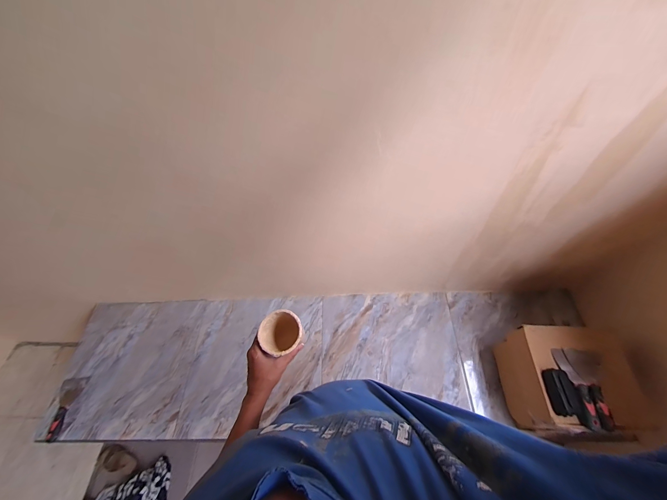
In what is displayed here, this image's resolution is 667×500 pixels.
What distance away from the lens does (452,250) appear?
36.16 inches

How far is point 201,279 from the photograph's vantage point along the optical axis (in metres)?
1.254

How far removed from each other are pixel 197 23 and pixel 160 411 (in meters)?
1.210

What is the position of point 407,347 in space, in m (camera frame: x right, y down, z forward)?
(0.270, 0.359, 1.032)

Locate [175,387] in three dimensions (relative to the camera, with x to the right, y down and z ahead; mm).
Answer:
(-572, 498, 1013)

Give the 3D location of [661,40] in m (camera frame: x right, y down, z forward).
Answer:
(0.464, -0.297, 0.399)

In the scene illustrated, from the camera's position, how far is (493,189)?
2.141 ft

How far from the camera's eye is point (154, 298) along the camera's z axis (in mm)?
1221

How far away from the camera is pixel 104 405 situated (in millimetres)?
1003

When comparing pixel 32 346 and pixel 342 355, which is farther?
pixel 32 346

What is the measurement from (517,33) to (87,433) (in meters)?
1.532

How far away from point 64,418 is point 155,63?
1190mm

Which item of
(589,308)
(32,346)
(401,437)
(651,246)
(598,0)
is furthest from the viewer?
(32,346)

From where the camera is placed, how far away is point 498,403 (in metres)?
0.899

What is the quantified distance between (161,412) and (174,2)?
1.213 m

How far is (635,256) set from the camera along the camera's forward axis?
862 mm

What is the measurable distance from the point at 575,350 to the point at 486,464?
2.732 ft

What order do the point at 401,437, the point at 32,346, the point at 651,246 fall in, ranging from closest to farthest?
the point at 401,437 < the point at 651,246 < the point at 32,346

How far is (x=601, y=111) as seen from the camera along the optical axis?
491mm

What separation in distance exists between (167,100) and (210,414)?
99.5 cm

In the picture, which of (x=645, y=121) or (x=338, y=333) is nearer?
(x=645, y=121)

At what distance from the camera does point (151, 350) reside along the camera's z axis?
1.087 metres

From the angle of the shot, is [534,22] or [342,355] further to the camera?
[342,355]
